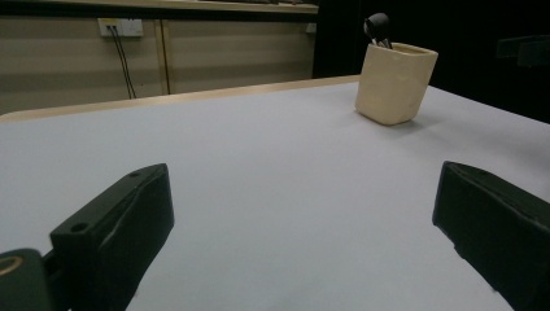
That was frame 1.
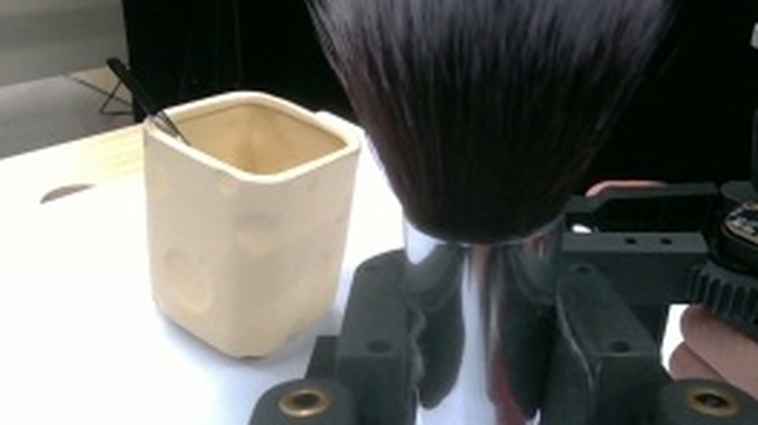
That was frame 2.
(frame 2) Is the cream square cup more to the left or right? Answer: Left
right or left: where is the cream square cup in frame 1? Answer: Right
